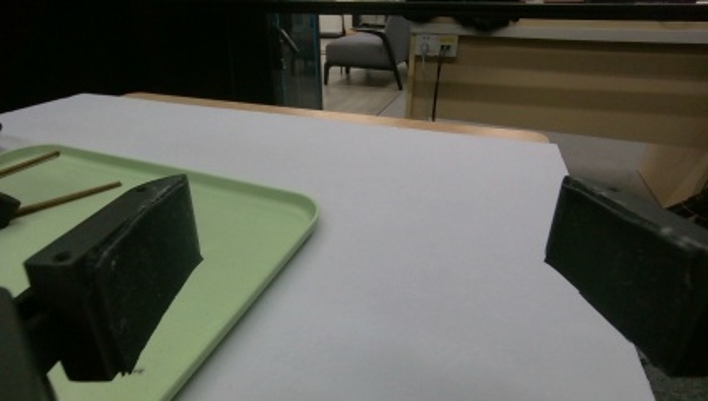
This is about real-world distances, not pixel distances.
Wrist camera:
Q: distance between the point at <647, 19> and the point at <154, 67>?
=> Approx. 151.7 centimetres.
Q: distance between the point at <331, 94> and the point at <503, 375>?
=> Approx. 294.5 centimetres.
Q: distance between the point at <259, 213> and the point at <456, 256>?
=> Approx. 16.1 centimetres.
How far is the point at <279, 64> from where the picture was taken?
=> Approx. 159.7 centimetres.
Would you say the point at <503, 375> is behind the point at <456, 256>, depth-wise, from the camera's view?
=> No.
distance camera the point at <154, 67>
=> Approx. 116.6 centimetres.
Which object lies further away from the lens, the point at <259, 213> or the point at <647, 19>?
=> The point at <647, 19>.
